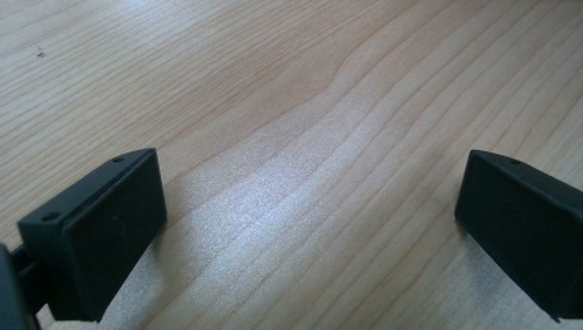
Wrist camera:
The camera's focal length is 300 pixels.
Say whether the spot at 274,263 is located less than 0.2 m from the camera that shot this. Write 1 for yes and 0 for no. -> 1
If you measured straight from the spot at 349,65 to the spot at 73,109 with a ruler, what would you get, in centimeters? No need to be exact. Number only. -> 11
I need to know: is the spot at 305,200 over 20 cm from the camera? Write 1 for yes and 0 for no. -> 0
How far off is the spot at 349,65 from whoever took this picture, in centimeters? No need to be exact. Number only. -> 12
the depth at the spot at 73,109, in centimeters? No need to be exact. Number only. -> 11
